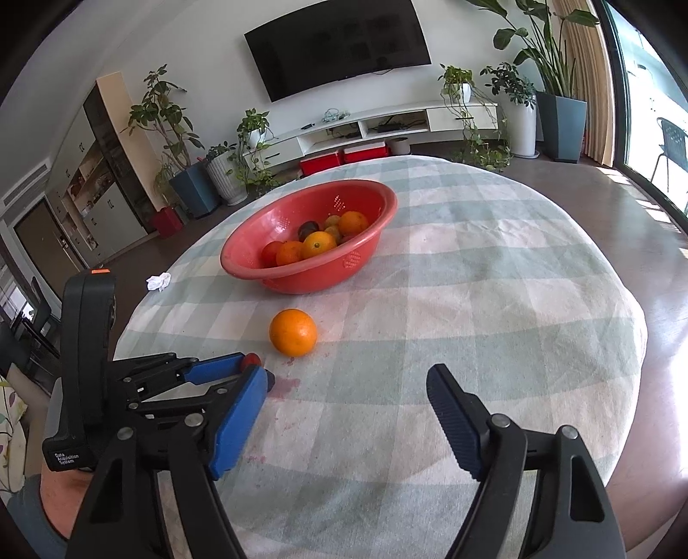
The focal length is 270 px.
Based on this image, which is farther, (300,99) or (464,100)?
(300,99)

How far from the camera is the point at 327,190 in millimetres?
330

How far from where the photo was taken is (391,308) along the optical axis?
0.220 m

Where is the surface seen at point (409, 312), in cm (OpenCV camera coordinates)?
(5.3, 1.1, 21.2)

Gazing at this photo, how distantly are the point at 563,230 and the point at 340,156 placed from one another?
2.091m

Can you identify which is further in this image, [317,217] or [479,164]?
[479,164]

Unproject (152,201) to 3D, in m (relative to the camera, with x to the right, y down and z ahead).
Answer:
(-2.224, -1.128, 2.293)

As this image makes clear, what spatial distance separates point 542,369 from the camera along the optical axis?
0.139m

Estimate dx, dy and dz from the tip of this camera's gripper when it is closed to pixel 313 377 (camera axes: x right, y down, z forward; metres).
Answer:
(-0.025, 0.024, 0.066)

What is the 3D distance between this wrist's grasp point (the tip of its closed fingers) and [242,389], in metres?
0.055

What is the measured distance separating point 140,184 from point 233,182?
55.81 inches

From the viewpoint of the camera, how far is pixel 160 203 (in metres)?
2.370

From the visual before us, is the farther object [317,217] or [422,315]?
[317,217]

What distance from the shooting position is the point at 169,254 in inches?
78.64

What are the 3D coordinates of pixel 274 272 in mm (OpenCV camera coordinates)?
(-55, -20, 200)

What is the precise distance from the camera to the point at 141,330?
1.058 ft

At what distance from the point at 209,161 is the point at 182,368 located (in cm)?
236.6

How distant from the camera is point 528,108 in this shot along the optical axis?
3.709ft

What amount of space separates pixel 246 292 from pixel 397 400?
221 millimetres

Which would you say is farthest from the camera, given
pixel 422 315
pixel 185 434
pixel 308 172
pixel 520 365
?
pixel 308 172

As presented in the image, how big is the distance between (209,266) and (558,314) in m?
0.451

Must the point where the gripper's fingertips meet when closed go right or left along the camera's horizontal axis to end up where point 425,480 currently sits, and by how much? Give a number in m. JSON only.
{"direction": "right", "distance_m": 0.045}

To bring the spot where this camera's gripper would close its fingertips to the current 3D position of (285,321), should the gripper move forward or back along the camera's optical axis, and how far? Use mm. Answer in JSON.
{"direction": "forward", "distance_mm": 69}

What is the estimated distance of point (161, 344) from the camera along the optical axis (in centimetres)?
28.3

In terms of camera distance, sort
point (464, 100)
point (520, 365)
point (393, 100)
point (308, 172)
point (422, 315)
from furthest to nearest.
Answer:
point (308, 172) → point (393, 100) → point (464, 100) → point (422, 315) → point (520, 365)

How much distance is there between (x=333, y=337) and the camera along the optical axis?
217 mm

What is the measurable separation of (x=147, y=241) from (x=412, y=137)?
11.008 feet
